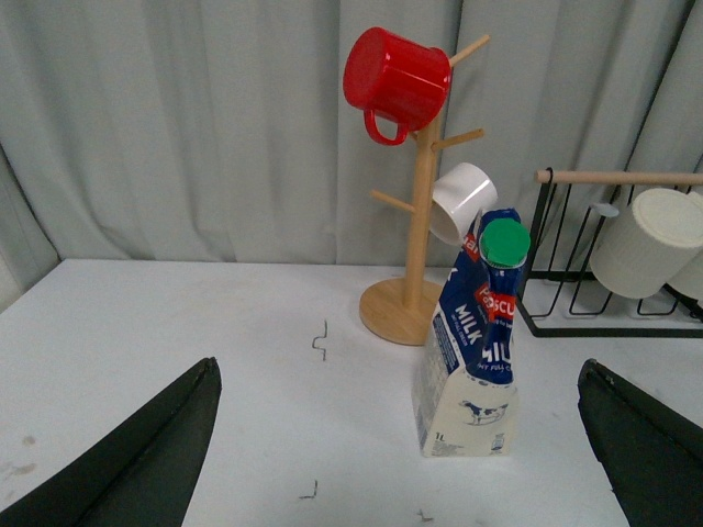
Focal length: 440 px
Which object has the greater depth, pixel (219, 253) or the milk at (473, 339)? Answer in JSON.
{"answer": "pixel (219, 253)"}
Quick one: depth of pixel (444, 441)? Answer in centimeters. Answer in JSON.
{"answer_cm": 35.7}
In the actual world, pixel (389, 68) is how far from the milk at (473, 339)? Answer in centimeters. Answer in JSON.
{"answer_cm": 22.1}
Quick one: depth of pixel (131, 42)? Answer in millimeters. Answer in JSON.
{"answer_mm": 450}
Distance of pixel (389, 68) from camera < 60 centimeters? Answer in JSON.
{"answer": true}
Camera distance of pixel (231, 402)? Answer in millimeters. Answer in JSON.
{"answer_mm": 422}
